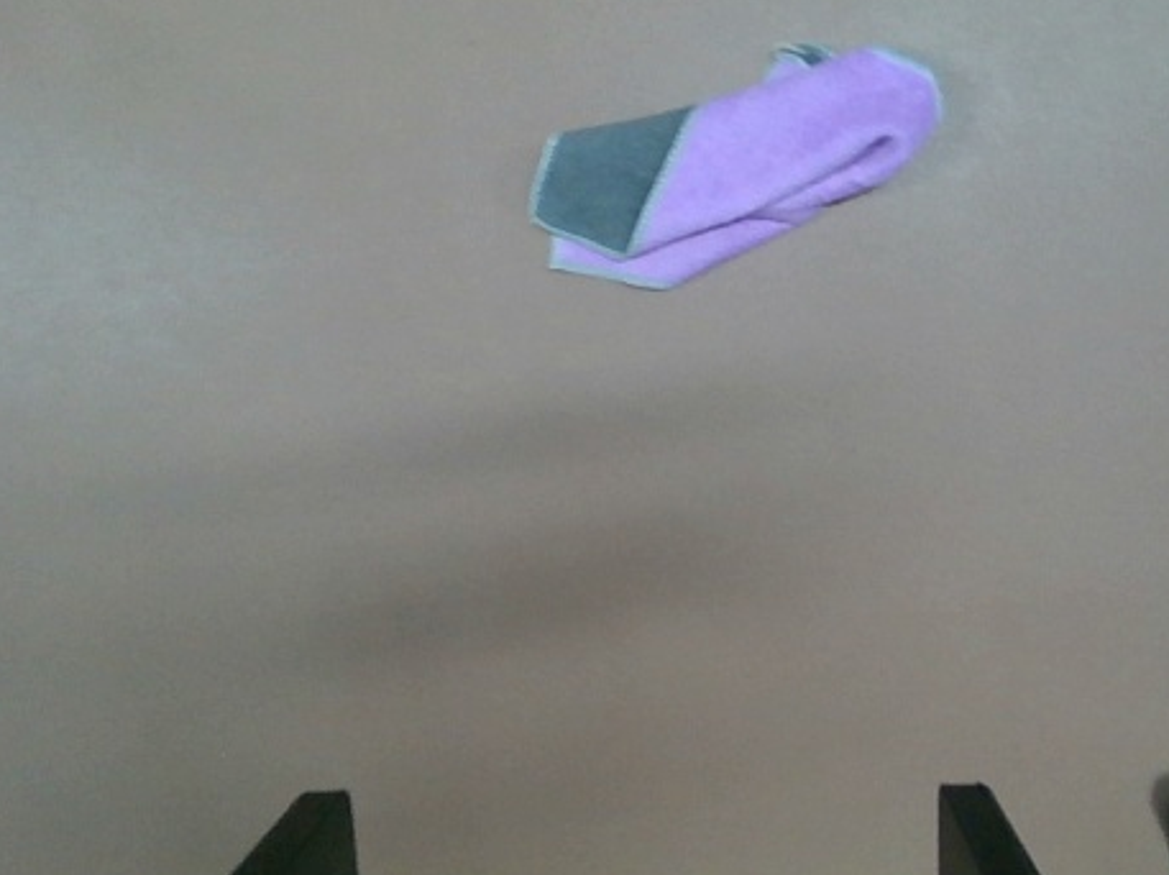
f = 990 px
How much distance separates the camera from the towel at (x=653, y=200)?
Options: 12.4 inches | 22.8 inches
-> 22.8 inches
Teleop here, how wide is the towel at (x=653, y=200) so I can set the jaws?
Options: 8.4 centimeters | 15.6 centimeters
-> 8.4 centimeters
